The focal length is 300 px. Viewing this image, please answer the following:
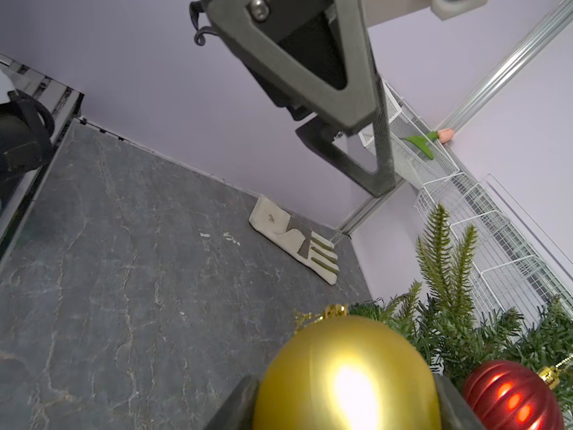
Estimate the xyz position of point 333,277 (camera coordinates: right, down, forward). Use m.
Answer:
(0.123, 0.146, 0.753)

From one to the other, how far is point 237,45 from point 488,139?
78.9cm

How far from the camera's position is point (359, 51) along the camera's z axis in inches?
3.93

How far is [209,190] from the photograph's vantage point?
0.702 meters

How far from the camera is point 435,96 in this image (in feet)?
2.440

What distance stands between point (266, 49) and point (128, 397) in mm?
402

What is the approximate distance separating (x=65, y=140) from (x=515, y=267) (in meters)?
0.840

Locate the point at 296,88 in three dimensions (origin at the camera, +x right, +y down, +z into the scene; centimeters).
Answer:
(0.5, -4.3, 11.4)

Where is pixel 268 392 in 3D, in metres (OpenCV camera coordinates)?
(-0.004, 0.042, 0.078)

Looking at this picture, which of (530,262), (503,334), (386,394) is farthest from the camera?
(530,262)

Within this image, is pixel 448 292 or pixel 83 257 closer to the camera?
pixel 448 292

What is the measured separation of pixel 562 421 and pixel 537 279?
479 mm

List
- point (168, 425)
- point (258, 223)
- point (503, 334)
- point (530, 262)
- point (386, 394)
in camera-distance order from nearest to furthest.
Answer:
1. point (386, 394)
2. point (503, 334)
3. point (168, 425)
4. point (530, 262)
5. point (258, 223)

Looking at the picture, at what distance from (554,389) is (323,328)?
206 millimetres

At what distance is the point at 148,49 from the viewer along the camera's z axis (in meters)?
0.605

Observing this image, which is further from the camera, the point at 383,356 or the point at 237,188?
the point at 237,188

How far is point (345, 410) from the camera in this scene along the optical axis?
66mm

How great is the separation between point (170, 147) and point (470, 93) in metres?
0.759

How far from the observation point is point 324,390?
0.069m

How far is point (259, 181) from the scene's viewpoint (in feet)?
2.690

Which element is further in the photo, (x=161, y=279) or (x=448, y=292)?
(x=161, y=279)

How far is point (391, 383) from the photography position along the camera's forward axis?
69 millimetres

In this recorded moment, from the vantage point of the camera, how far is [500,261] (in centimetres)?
57.2
